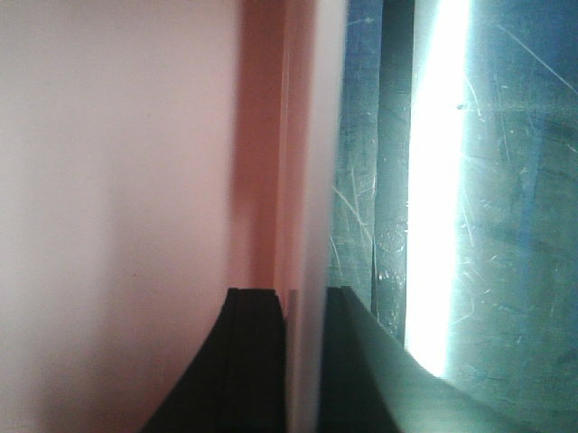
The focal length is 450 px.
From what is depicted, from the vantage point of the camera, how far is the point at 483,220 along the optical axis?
0.214m

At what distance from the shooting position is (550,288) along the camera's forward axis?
0.686 ft

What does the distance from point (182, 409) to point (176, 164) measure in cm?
12.5

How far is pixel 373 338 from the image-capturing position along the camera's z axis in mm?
86

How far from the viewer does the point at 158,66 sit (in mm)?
174

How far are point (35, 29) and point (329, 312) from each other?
0.501 feet

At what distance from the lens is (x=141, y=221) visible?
178mm

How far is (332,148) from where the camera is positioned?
0.728 feet

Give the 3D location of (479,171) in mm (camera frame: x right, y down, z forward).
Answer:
(92, -15, 216)

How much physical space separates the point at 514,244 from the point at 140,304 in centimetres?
17.0

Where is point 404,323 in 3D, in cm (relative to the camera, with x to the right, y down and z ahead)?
(5.6, 5.8, 21.4)

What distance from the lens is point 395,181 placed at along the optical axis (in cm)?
21.9

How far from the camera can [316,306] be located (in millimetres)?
89

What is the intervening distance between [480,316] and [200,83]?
16.4cm

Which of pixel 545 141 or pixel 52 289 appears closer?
pixel 52 289

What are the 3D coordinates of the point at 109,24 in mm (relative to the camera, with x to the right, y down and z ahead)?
(-67, -67, 171)

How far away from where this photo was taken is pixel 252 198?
182 millimetres

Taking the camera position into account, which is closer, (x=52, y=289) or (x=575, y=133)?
(x=52, y=289)

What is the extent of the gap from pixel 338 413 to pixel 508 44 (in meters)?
0.215

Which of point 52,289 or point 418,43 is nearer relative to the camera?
point 52,289

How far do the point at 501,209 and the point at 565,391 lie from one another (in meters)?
0.088
